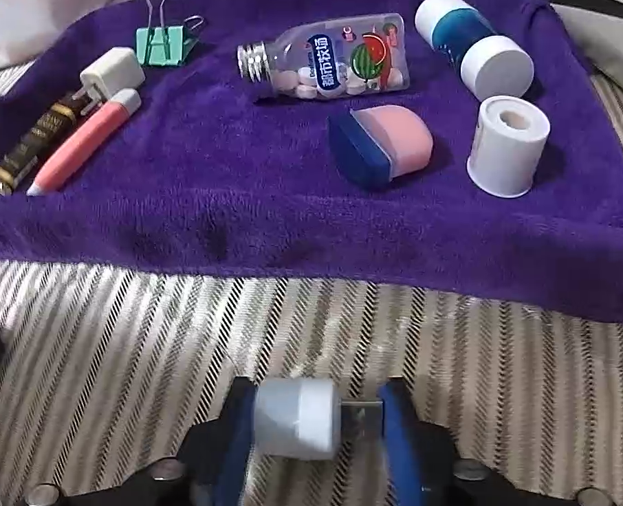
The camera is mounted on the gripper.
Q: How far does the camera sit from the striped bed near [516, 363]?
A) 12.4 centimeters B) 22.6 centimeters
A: A
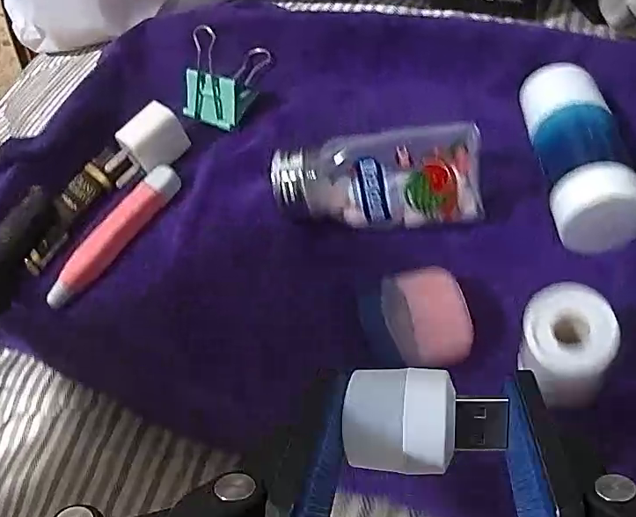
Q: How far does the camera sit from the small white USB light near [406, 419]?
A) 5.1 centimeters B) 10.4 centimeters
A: B
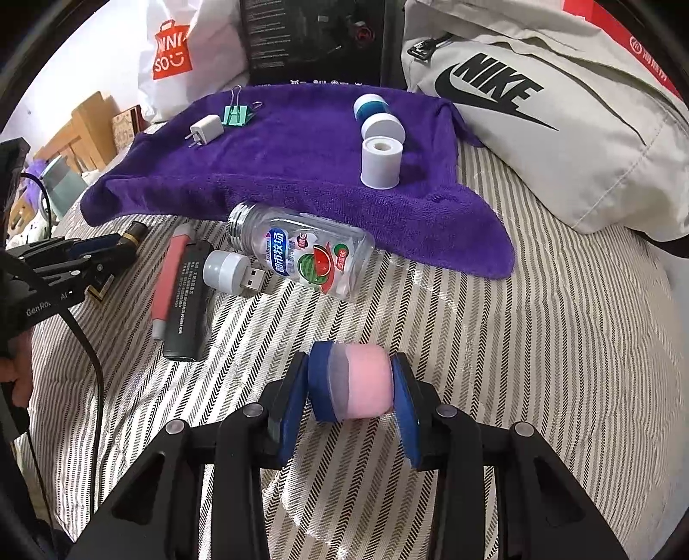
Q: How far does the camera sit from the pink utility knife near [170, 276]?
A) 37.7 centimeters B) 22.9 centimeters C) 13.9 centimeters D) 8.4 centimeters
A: C
